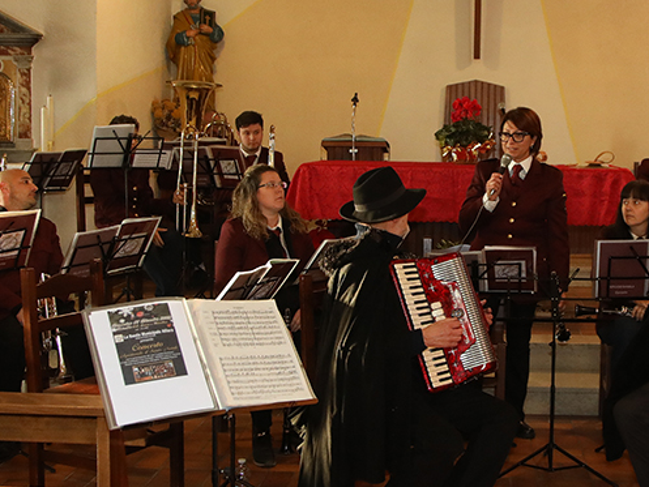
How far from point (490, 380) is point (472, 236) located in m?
0.82

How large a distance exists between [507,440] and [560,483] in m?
0.94

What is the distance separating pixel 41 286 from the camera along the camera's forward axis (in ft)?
14.9

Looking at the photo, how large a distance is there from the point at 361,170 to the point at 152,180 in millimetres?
3294

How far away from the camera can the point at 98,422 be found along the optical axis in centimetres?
283

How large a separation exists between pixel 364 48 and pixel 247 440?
639 centimetres

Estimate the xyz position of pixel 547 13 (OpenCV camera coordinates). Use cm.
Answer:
(239, -246, 1089)

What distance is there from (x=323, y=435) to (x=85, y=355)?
5.75 feet

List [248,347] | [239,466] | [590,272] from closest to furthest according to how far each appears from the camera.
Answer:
[248,347]
[239,466]
[590,272]

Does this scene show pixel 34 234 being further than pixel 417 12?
No

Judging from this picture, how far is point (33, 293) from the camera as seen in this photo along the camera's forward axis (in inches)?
174

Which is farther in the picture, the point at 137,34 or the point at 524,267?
the point at 137,34

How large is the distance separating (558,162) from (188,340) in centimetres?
875

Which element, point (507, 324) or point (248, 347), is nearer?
point (248, 347)

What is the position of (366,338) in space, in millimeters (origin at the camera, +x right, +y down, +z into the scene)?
(161, 351, 3881)

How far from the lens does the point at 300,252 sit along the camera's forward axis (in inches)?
217

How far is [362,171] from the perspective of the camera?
8.47m

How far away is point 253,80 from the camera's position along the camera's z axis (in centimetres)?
1130

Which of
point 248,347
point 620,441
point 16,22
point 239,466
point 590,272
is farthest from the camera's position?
point 16,22

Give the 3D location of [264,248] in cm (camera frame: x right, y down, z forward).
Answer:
(-29, 2, 531)

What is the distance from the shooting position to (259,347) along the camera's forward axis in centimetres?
274

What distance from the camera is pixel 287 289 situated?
17.8ft

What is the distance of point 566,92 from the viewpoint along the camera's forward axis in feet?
35.9
